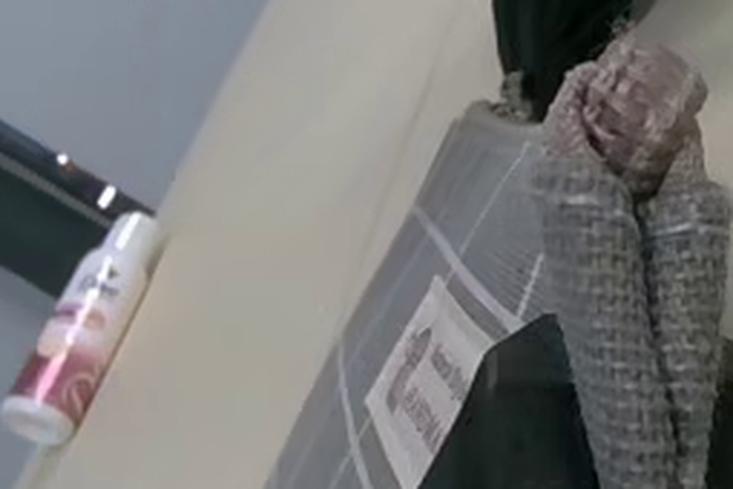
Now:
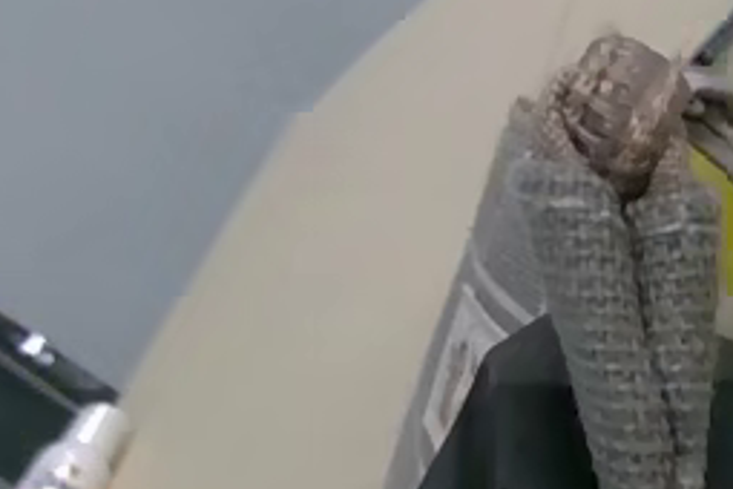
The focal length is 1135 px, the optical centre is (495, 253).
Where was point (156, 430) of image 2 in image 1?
[188, 237]
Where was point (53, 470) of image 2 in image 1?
[94, 274]
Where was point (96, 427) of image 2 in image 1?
[130, 234]
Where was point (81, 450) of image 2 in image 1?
[118, 254]
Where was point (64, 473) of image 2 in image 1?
[104, 275]
